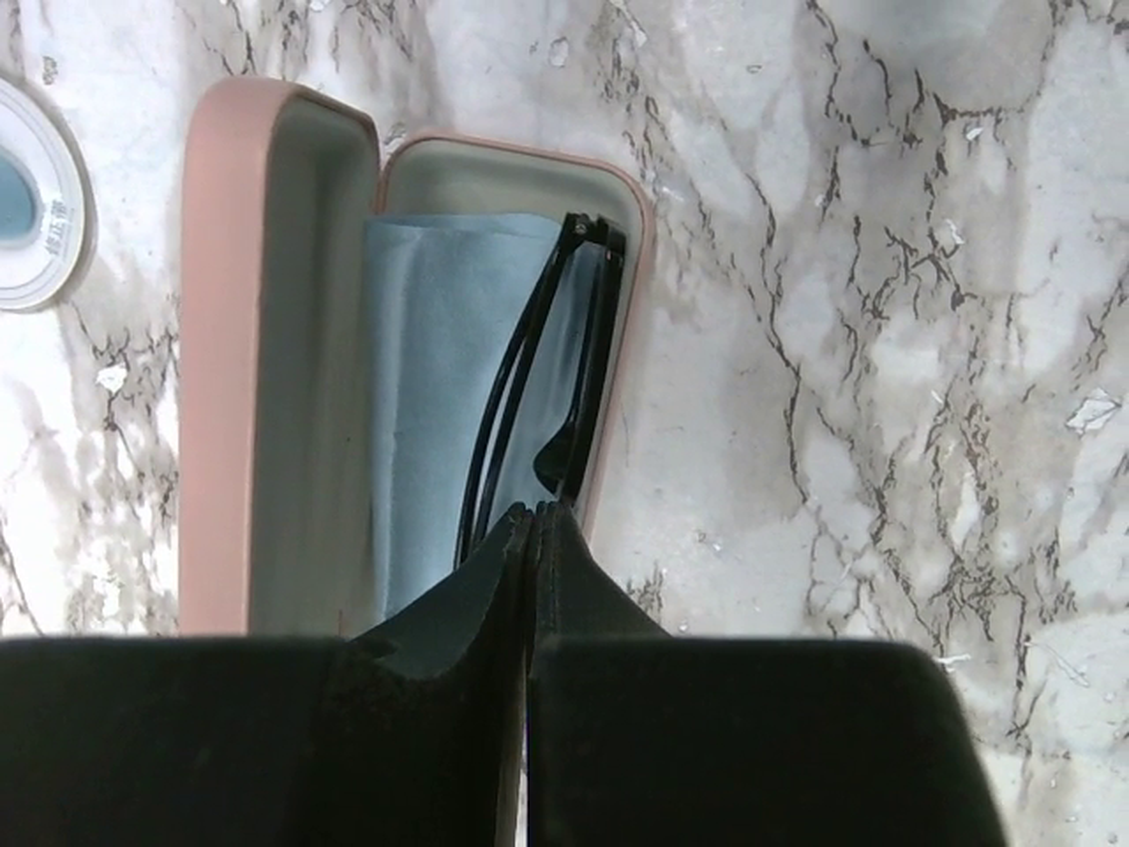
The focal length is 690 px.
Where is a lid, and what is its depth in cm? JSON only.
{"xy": [41, 177], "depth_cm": 20.6}
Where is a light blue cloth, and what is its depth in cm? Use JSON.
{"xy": [452, 277], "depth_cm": 17.7}
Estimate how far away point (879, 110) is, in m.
0.16
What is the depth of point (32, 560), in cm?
25.6
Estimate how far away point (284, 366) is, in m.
0.13
